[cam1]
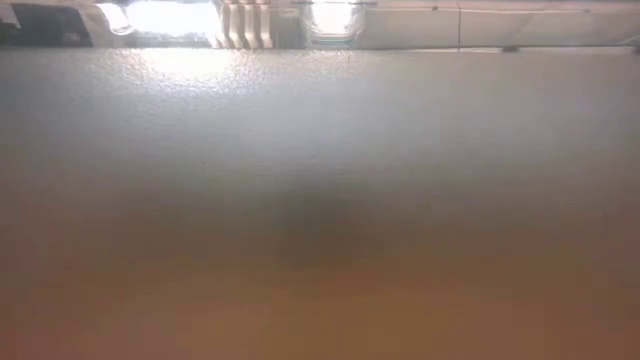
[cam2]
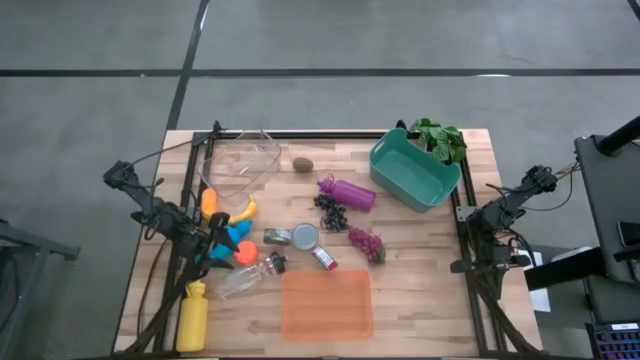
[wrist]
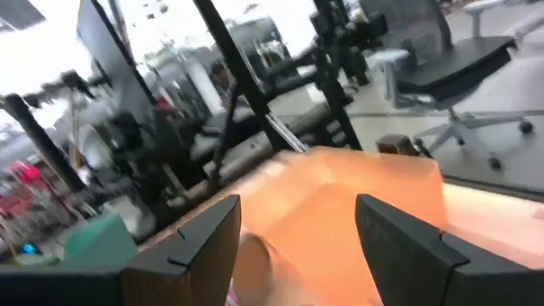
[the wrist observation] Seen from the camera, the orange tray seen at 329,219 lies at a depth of 41.8 centimeters.
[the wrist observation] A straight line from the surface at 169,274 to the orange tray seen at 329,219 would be 38.6 centimeters long.
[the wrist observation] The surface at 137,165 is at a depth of 67.9 centimeters.
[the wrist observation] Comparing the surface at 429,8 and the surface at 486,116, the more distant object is the surface at 486,116.
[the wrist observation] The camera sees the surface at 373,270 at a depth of 9.1 centimeters.
